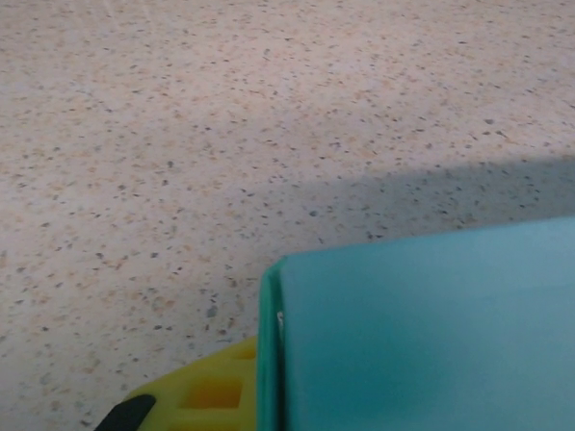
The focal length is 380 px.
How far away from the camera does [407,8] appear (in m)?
0.26

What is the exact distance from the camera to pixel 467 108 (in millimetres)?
206

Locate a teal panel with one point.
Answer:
(430,345)

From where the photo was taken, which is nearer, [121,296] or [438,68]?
[121,296]

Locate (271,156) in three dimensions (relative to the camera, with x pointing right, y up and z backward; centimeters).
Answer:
(-0.9, 3.1, -19.4)

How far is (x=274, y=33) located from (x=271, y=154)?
107 mm

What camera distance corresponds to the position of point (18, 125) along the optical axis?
21.7 centimetres

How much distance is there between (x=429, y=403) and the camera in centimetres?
6.0

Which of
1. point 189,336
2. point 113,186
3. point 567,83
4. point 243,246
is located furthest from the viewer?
point 567,83

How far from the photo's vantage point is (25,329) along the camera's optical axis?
0.15 metres

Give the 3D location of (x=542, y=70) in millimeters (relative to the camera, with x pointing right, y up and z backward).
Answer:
(149, 85, -218)

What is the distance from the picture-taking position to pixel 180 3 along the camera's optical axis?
278 mm

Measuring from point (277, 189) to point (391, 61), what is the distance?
0.12 meters

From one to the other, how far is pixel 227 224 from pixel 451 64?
166 millimetres

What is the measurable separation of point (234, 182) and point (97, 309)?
8.3cm

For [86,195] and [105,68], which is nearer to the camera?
[86,195]

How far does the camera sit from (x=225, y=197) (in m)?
0.18

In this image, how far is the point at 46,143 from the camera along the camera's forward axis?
20.8 cm
